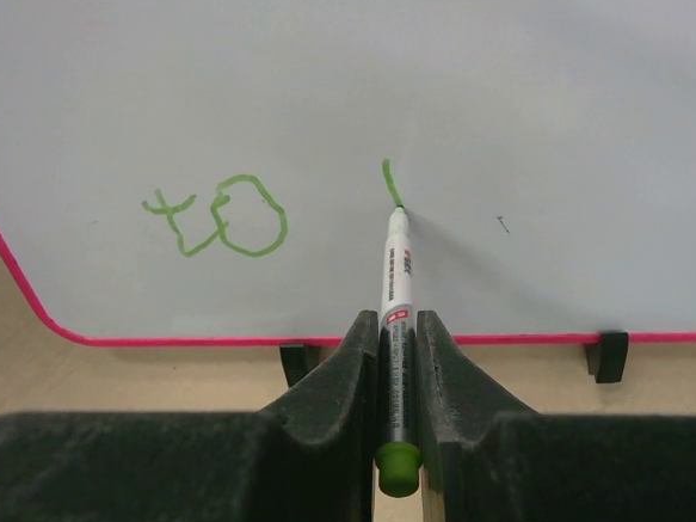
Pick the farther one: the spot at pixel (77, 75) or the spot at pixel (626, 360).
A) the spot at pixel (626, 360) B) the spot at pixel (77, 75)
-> A
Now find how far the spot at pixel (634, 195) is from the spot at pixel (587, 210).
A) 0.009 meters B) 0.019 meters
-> B
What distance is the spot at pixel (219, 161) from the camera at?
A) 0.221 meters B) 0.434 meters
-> A
